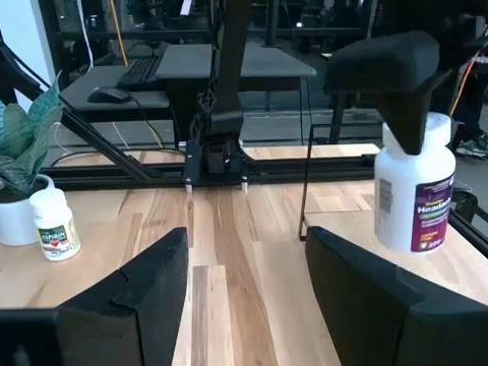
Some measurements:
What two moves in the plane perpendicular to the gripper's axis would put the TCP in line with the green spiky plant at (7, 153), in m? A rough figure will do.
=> You'd move 0.30 metres left and 0.06 metres down.
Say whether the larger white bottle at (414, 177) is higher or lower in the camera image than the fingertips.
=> The larger white bottle at (414, 177) is higher in the camera image.
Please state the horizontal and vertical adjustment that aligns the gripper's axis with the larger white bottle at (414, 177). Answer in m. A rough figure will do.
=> It's 0.17 metres right and 0.05 metres down.
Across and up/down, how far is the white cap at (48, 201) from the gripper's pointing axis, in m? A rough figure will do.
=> Go 0.24 metres left and 0.12 metres down.
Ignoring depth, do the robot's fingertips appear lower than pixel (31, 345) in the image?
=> No.
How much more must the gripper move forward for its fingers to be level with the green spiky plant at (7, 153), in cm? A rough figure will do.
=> Estimated 33 centimetres.
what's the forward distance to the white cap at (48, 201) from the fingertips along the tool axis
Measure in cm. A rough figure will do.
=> 30 centimetres from the fingertips.
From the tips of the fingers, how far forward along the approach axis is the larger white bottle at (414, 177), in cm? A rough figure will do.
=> Something like 20 centimetres.
